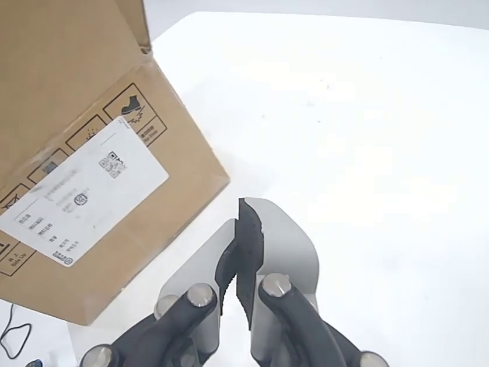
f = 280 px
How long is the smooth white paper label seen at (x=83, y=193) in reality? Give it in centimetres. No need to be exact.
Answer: 13 cm
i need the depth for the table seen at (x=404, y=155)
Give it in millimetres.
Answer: 264 mm
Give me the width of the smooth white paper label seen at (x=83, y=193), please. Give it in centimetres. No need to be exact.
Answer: 8 cm
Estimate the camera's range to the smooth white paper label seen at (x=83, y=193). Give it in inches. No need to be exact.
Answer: 10 in
